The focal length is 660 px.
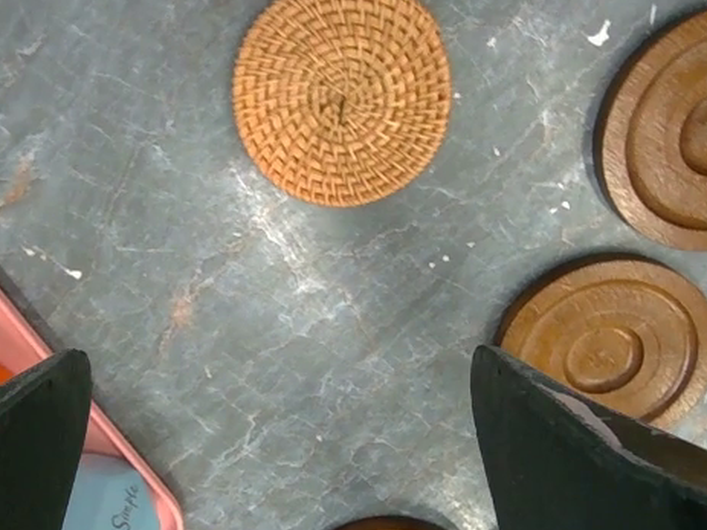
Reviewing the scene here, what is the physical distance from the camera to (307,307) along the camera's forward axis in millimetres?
334

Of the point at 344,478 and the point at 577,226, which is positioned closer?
the point at 577,226

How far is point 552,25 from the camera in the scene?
29.5 centimetres

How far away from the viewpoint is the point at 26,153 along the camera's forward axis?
0.297 metres

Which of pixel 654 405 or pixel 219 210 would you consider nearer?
pixel 219 210

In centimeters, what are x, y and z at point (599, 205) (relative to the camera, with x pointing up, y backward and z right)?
(2.8, -32.6, 11.5)

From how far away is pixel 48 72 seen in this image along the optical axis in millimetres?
285

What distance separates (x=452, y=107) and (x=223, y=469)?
23.0 centimetres

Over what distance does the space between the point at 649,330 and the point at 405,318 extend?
120 mm

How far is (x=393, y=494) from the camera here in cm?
38.0

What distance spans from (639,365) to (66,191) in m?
0.298

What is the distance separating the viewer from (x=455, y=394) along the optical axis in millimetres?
358

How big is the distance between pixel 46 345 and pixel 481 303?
0.729ft

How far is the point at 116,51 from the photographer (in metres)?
0.284

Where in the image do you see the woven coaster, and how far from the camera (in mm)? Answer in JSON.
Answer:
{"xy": [341, 89], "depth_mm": 292}

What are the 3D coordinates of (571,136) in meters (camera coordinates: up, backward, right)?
(0.058, -0.313, 0.098)

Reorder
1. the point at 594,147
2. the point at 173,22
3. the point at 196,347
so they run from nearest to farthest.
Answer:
1. the point at 173,22
2. the point at 594,147
3. the point at 196,347

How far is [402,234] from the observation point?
0.324 m
